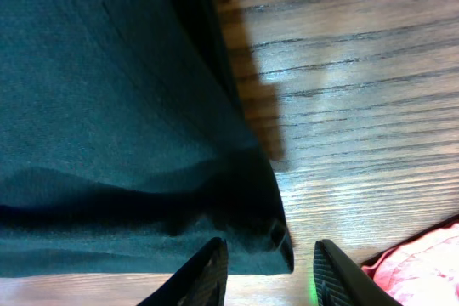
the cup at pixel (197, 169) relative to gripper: Not in view.
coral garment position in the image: (442, 263)
